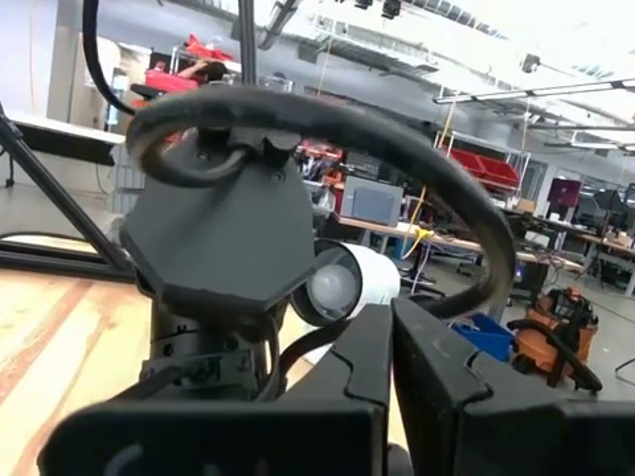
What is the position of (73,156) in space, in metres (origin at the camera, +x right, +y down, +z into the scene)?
(-1.888, -0.631, 3.470)

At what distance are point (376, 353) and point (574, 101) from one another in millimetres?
5872

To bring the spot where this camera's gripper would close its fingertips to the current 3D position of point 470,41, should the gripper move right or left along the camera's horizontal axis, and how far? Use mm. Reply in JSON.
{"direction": "right", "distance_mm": 1663}

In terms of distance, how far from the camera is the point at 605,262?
499.7 cm

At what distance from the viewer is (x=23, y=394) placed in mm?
415

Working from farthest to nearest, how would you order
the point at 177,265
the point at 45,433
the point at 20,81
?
the point at 20,81, the point at 45,433, the point at 177,265

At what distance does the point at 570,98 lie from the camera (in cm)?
484.8

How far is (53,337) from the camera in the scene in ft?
1.70

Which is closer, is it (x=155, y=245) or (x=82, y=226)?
(x=155, y=245)

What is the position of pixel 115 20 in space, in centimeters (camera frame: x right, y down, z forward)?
(-195.4, -211.8, 432.0)

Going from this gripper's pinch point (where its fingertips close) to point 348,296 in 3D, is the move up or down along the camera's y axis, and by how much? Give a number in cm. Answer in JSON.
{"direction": "down", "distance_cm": 5.5}

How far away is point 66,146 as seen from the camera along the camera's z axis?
11.321ft

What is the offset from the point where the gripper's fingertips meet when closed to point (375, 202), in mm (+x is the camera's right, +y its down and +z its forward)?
(306, -214, 2276)

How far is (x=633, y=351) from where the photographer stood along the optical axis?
11.606ft

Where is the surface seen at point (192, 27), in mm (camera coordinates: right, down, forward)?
(-1262, -2144, 4463)

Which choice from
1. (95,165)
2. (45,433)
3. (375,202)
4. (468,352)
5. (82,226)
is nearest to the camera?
(468,352)

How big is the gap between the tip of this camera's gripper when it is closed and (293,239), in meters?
0.06

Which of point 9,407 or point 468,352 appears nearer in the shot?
point 468,352

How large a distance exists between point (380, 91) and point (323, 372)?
17.078 feet

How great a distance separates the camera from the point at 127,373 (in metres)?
0.48

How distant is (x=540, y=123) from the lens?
5.06 metres

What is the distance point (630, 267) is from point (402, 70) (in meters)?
3.60

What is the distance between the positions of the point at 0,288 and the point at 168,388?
547mm

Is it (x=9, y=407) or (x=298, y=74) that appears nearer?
(x=9, y=407)

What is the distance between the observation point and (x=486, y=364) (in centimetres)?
6.8

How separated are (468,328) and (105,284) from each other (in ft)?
8.19

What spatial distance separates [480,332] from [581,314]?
61.8cm
